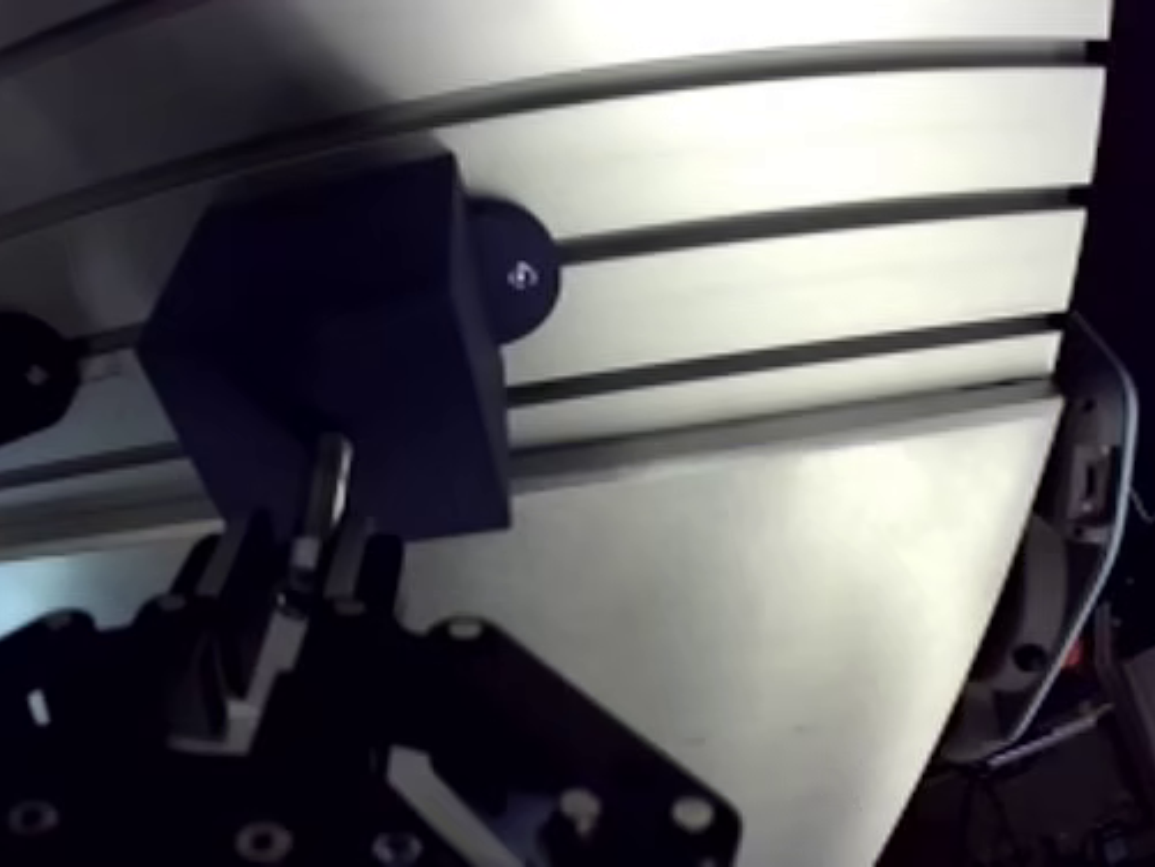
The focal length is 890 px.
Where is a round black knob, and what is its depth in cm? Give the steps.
Location: (506, 273)
Endpoints: (505, 199), (533, 330)
Size in pixels = sqrt((533 - 505)^2 + (330 - 199)^2) = 134 px
True size ≈ 3.8 cm
Distance = focal length * true size / size in pixels = 890 * 3.8 / 134 = 25.2 cm
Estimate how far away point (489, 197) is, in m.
0.239
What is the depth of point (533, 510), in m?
0.311
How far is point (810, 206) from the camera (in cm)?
24.4
